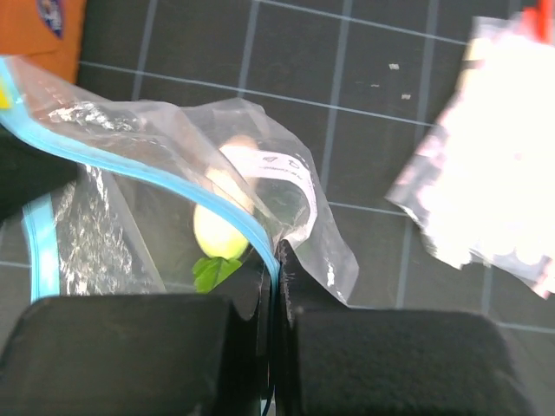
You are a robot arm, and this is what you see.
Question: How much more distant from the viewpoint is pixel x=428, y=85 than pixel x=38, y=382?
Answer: 366 mm.

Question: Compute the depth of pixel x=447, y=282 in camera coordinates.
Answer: 383 mm.

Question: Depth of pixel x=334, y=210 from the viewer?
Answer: 373 mm.

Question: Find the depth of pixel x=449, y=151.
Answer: 359 mm.

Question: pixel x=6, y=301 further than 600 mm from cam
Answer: No.

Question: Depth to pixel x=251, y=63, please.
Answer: 373 mm.

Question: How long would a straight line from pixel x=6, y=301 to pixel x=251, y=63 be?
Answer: 348 mm.

